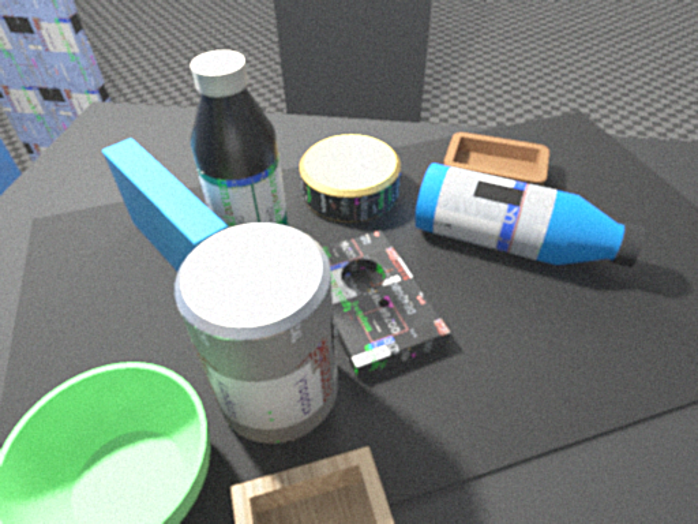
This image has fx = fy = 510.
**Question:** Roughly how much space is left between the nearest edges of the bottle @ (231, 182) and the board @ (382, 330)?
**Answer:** 1 centimetre

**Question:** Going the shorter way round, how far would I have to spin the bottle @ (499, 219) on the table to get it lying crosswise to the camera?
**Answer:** 23 deg

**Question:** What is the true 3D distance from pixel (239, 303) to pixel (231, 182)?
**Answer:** 12 centimetres

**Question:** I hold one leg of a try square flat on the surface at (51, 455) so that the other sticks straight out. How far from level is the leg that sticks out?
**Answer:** 32 deg

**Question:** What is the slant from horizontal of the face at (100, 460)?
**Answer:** 0 deg

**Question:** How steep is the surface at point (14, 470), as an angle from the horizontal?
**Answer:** 83 deg

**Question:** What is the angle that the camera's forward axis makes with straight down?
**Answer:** 44 deg

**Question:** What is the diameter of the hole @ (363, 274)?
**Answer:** 3 centimetres

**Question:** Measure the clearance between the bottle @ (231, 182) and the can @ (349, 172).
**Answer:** 4 centimetres

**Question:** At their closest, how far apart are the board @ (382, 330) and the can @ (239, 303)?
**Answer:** 1 centimetre

